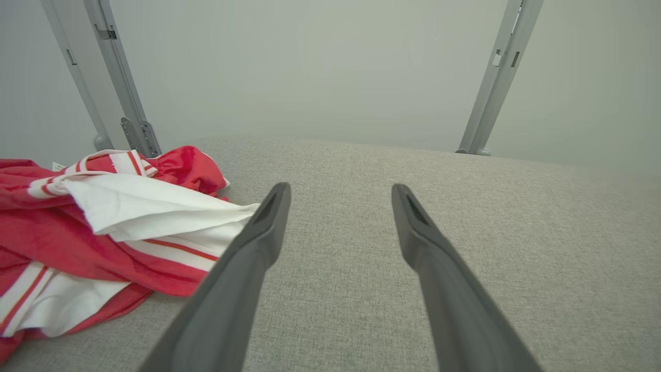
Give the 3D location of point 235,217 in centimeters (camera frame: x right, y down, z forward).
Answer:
(-7.6, 3.2, 20.4)

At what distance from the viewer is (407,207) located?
9.1 centimetres

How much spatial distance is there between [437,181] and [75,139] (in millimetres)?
832

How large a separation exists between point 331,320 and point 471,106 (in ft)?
2.193

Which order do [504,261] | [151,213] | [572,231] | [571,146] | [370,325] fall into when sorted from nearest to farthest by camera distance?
[151,213] → [370,325] → [504,261] → [572,231] → [571,146]

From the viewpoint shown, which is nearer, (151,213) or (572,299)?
(151,213)

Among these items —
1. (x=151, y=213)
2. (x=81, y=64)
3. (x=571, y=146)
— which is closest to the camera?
(x=151, y=213)

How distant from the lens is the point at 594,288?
206 mm

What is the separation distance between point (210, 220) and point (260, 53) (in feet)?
1.903

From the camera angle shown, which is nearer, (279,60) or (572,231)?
(572,231)

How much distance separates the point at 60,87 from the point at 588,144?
1.358m

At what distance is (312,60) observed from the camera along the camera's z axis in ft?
2.091

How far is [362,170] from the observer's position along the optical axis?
350 mm

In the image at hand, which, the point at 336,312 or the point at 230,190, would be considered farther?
the point at 230,190

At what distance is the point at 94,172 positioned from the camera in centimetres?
17.0

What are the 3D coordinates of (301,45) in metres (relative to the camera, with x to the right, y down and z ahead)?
(-0.070, -0.330, 0.622)

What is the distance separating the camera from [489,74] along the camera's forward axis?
0.610m

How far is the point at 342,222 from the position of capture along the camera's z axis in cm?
26.2

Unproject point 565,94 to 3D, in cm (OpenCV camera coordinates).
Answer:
(59.8, -21.3, 61.3)

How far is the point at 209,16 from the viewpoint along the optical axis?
60.6cm

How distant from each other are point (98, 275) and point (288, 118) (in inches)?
24.21

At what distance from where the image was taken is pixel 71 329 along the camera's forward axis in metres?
0.168

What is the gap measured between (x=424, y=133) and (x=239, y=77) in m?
0.531
